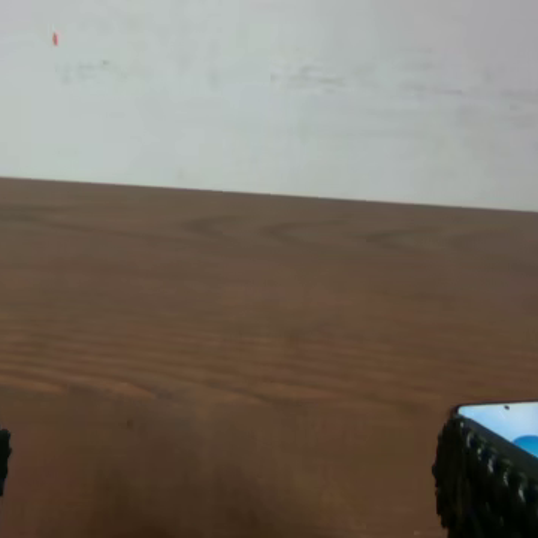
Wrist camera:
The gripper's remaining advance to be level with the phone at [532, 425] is 16.1 centimetres.
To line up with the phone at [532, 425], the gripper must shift right.
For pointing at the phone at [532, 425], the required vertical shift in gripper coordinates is down.
